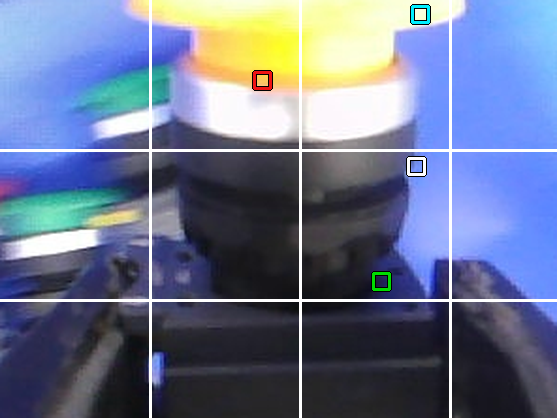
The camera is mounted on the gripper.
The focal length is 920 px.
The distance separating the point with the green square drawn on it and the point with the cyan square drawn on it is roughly 0.033 m.
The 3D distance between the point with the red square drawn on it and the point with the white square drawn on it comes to 0.148 m.
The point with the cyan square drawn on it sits 0.099 m from the camera.
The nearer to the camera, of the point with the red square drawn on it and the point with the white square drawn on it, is the point with the red square drawn on it.
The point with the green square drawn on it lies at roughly 0.112 m from the camera.
